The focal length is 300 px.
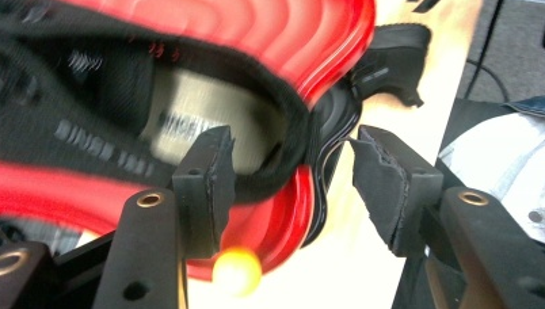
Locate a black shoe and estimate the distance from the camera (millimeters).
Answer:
[109, 119], 184 millimeters

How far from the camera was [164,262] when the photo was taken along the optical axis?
0.184ft

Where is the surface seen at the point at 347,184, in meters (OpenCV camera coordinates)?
(0.131, 0.053, 0.513)

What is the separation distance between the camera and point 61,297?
0.061 metres

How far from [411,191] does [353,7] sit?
0.203 meters

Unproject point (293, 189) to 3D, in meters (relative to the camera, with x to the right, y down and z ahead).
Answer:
(0.015, 0.025, 0.209)

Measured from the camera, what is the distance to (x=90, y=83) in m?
0.182

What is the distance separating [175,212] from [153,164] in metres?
0.121

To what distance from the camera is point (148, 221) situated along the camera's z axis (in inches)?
2.62

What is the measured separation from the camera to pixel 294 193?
20.8 centimetres

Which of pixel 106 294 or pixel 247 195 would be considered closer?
pixel 106 294

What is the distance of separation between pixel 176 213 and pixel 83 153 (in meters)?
0.147

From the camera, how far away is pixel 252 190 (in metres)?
0.192

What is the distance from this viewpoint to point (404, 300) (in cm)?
54.3

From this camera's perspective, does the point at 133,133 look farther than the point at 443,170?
No

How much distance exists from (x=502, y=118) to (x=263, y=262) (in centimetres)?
55.2

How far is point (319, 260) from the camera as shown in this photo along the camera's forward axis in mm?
500

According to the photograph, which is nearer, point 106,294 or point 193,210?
point 106,294
